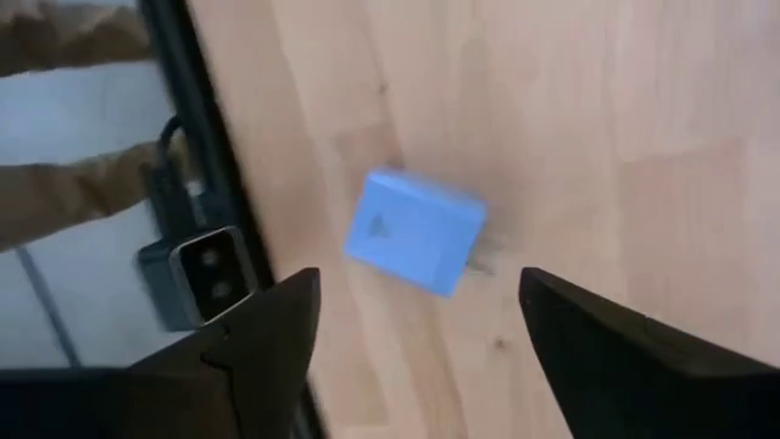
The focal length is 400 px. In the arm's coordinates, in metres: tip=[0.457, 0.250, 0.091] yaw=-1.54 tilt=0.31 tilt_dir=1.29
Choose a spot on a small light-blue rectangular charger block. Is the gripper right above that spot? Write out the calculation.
Small light-blue rectangular charger block: at (418, 220)
Spot straight below the gripper: (458, 223)
Error right in the image: about -0.017 m
Error up in the image: about 0.001 m
Image right, in the arm's axes = (cos(yaw), sin(yaw)) = (cos(-1.54), sin(-1.54)) = (0.031, -1.000)
Image up, in the arm's axes = (-sin(yaw), cos(yaw)) = (1.000, 0.031)
Move = error right * image right + error up * image up = -0.017 * (0.031, -1.000) + 0.001 * (1.000, 0.031) = (0.000, 0.017) m
New position = tip + move = (0.457, 0.250) + (0.000, 0.017) = (0.457, 0.267) m
Distance to move = sqrt(0.000^2 + 0.017^2) = 0.017 m
Lined up (within 0.02 m)? 0.017 < 0.02, so yes
